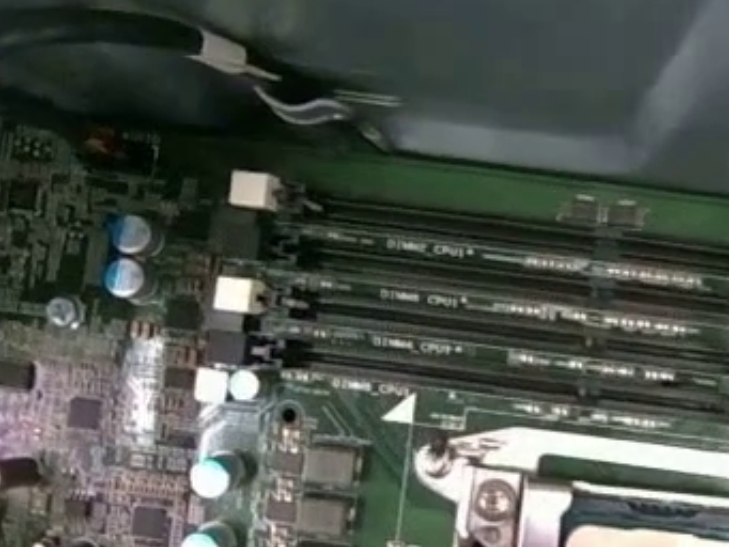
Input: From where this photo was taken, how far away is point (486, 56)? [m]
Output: 0.126 m
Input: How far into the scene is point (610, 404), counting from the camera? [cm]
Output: 16.8 cm
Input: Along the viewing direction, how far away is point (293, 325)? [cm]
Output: 17.6 cm
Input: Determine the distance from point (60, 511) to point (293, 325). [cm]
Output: 6.4 cm
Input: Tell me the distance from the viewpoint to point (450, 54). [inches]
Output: 5.0 in
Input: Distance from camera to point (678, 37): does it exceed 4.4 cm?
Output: Yes
